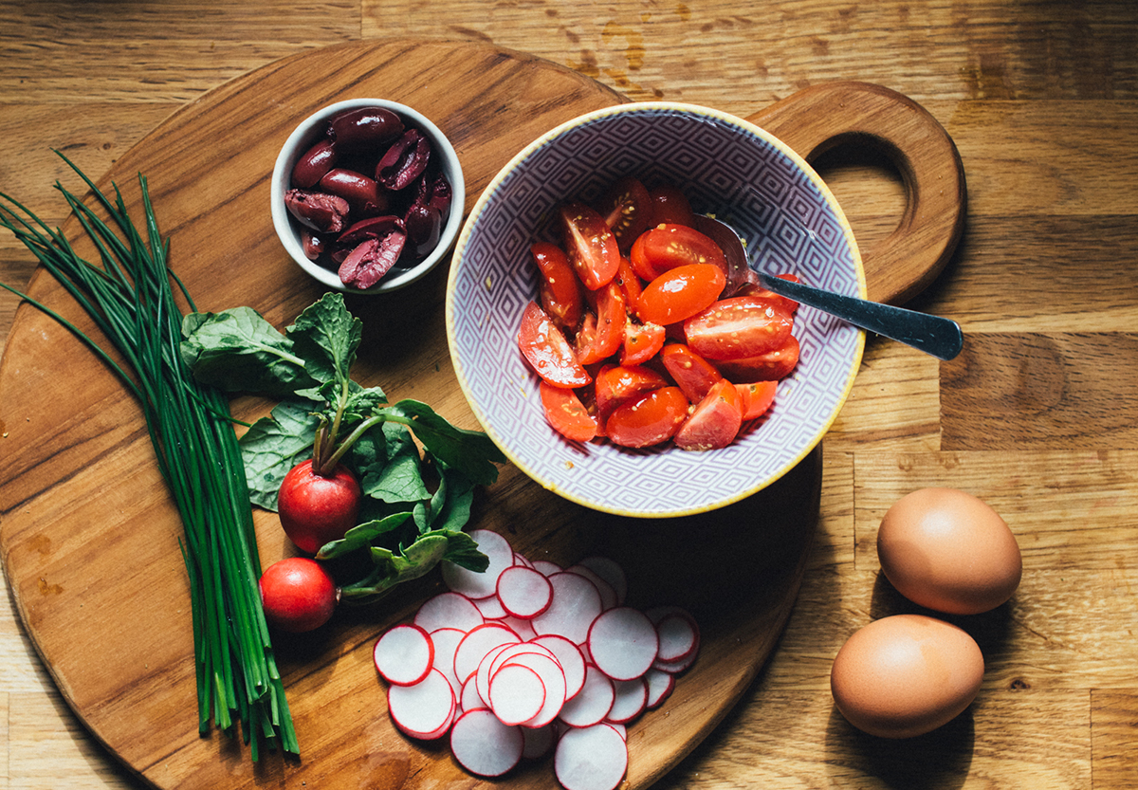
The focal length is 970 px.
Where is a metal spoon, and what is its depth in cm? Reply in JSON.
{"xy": [837, 303], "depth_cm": 34.9}
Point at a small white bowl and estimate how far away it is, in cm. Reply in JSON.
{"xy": [294, 229], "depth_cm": 37.6}
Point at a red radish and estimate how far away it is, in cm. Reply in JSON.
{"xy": [318, 505], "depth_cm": 36.8}
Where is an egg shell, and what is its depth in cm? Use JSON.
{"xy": [906, 675], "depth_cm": 37.4}
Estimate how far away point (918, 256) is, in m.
0.396
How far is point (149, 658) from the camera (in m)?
0.384
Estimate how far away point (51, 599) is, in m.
0.384
